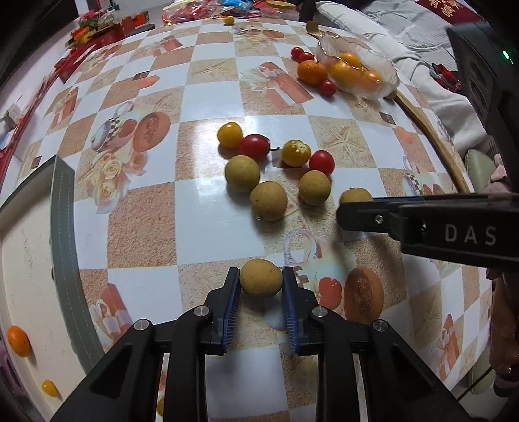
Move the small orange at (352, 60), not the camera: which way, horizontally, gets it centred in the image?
left

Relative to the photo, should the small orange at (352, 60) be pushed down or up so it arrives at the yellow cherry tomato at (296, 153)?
down

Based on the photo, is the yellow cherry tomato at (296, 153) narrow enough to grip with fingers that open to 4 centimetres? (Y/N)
Y

